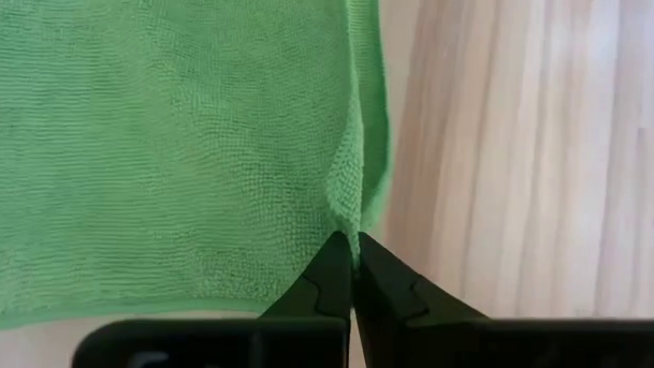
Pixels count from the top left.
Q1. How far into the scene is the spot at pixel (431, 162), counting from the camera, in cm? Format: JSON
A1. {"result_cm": 20}

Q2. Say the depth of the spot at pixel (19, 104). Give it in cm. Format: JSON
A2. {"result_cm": 15}

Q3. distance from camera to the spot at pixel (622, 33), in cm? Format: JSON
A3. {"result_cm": 24}

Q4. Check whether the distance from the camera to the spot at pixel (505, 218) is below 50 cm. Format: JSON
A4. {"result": true}

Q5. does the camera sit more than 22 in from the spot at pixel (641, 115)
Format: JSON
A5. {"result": false}

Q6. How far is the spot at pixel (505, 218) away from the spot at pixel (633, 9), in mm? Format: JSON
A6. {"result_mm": 179}

